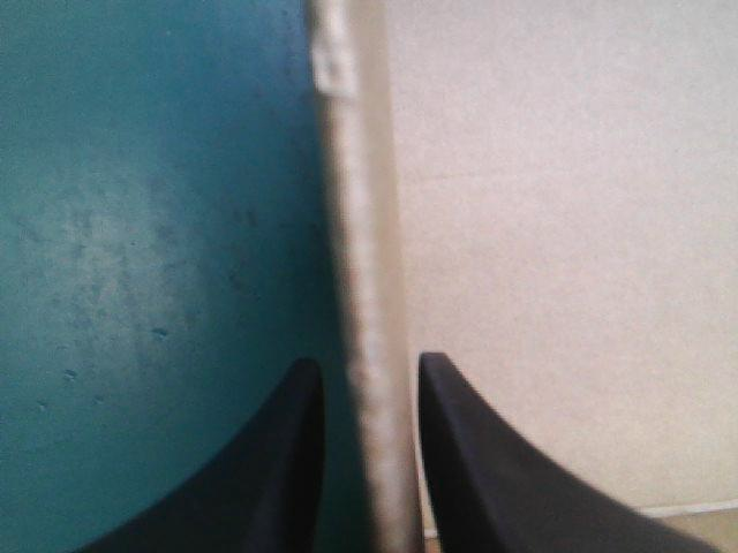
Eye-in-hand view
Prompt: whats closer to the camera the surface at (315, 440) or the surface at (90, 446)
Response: The surface at (315, 440)

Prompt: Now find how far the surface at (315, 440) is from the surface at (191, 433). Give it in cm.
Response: 6.4cm

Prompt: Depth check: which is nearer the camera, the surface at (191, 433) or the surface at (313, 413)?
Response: The surface at (313, 413)

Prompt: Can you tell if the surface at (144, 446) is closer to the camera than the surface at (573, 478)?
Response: No

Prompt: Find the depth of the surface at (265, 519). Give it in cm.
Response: 6.5cm

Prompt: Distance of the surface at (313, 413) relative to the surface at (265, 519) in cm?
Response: 3.5cm

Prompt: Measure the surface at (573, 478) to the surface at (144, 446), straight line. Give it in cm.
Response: 11.9cm

